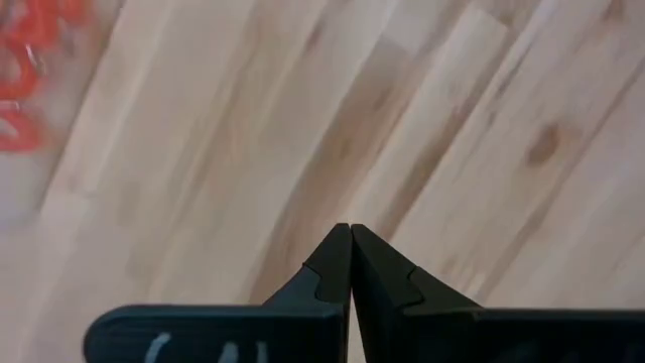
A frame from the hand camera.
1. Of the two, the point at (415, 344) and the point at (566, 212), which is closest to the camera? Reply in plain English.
I'd say the point at (415, 344).
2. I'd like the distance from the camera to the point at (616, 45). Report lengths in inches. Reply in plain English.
The point at (616, 45) sits about 9.5 in away.
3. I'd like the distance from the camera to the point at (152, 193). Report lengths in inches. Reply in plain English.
That's 9.9 in.
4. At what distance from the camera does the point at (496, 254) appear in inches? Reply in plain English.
Somewhere near 10.6 in.
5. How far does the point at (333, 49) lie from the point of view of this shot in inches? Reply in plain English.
Approximately 9.3 in.
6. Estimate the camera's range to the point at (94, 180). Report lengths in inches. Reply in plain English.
Close to 9.8 in.
